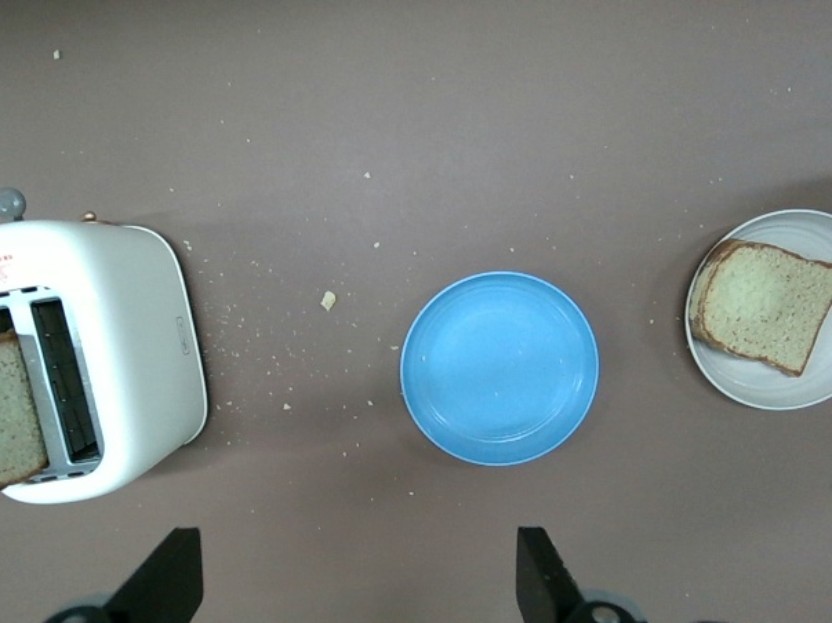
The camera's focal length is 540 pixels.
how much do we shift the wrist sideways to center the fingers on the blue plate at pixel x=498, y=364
The side-to-side move that centers the gripper on the blue plate at pixel x=498, y=364 is 11.7 cm right.

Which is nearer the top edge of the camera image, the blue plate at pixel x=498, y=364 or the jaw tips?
The blue plate at pixel x=498, y=364 is nearer the top of the camera image than the jaw tips.

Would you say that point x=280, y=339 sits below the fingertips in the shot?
No.

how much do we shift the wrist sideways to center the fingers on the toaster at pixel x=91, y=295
The side-to-side move that centers the gripper on the toaster at pixel x=91, y=295 is 21.7 cm left.

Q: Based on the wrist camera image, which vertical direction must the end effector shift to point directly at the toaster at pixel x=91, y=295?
To face the toaster at pixel x=91, y=295 head-on, the arm should shift in its camera frame up.

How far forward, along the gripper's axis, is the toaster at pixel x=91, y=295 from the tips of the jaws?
The approach depth from the fingertips to the toaster at pixel x=91, y=295 is about 24.0 cm.

